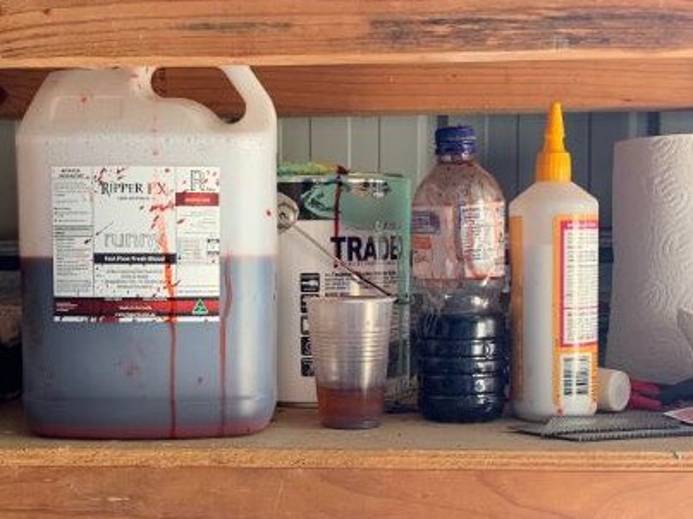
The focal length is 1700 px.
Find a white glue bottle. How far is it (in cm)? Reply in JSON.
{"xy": [554, 289], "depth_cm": 124.0}
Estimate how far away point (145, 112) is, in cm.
118.9
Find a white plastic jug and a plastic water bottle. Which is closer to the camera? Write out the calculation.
White plastic jug: at (147, 260), depth ≈ 117.3 cm
Plastic water bottle: at (459, 284), depth ≈ 129.0 cm
Depths: 117.3 < 129.0
Answer: white plastic jug
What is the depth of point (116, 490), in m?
1.11
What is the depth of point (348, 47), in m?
1.09
